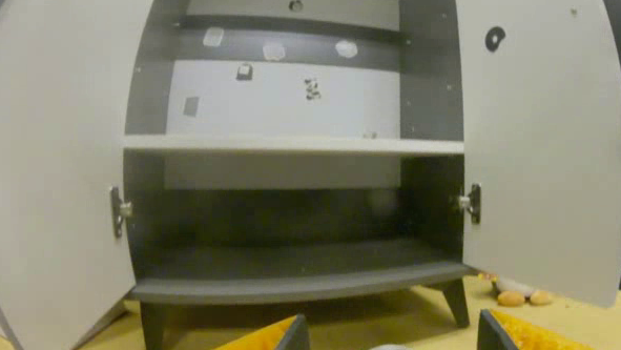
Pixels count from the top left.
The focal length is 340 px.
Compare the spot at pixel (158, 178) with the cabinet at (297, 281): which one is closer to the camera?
The cabinet at (297, 281), by the look of it.

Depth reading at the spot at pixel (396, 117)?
About 71.1cm from the camera.

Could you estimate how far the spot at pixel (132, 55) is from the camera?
That's 33.6cm.

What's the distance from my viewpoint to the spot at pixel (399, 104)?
Looks like 69.0cm.

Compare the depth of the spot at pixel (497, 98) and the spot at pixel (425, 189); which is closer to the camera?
The spot at pixel (497, 98), by the look of it.

